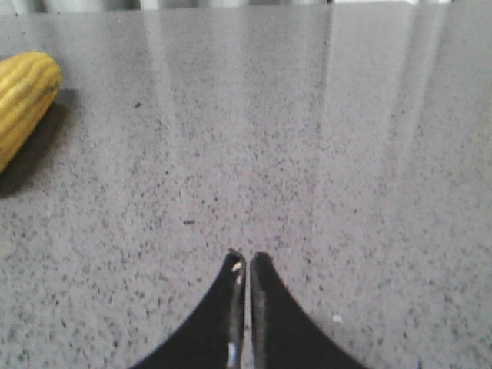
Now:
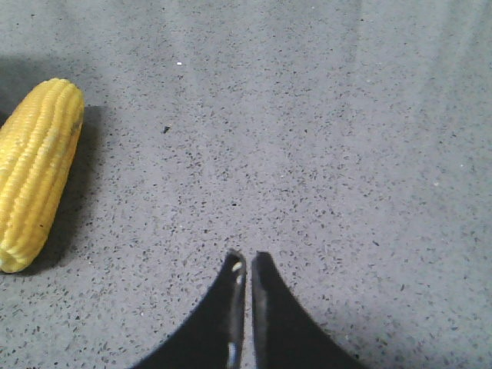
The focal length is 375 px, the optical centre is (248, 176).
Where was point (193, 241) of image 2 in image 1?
[156, 181]
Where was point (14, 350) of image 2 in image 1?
out of view
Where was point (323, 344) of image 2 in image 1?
on the gripper
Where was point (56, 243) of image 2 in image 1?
[12, 179]
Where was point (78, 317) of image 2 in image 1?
[24, 235]
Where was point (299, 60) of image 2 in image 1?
[269, 68]
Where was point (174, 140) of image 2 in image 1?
[146, 113]
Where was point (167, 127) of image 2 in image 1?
[140, 105]
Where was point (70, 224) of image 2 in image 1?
[29, 166]
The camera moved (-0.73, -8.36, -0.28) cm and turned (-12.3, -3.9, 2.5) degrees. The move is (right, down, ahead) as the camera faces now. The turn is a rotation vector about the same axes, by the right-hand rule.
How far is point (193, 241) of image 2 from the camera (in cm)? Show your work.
In image 1: (156, 181)
Lens distortion: small
Corrected for the turn = (156, 181) rotated by (12.3, 3.9, -2.5) degrees = (180, 103)
Shift in y = 103 - 241 = -138 px
Pixels from centre = 103 - 176 = -73 px
Depth = (focal length × move down - pixels from centre × move ahead) / shift = (375 × (-8.36) - (-73) × (-0.28)) / (-138) = (-3135 - 20.44) / (-138) = -3155.44 / (-138) = 22.9 cm
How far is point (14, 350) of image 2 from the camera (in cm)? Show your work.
In image 1: out of view, so can't triangulate
Depth by eye ≈ 19.4 cm
